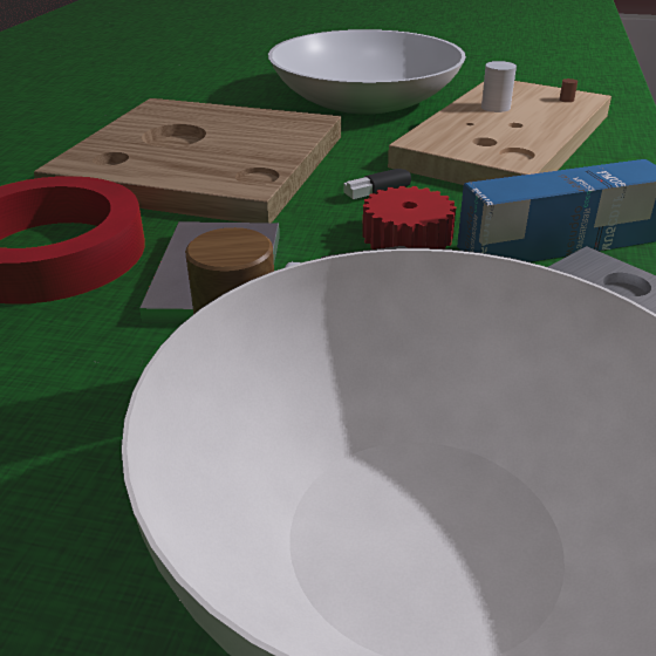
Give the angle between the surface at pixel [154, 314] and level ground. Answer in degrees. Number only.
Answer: 89
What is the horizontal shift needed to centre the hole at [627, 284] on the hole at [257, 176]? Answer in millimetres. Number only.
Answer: 232
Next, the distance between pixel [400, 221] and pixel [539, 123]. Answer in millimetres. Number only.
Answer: 201
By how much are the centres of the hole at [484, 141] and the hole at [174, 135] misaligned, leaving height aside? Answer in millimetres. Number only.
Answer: 220
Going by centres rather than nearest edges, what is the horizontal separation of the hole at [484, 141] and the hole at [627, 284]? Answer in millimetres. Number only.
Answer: 191
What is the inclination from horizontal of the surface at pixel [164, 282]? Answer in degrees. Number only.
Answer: 0
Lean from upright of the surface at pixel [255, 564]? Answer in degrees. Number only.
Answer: 53
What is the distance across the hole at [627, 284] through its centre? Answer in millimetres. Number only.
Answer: 22
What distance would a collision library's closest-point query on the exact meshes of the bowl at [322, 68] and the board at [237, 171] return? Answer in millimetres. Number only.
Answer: 20
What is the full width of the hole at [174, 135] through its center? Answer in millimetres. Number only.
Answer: 46
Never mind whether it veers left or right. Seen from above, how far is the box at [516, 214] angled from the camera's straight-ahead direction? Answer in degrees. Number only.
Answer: 74
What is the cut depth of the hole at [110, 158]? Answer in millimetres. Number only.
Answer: 8
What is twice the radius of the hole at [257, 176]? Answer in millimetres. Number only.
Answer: 28
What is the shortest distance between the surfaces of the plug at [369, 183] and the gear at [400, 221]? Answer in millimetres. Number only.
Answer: 27
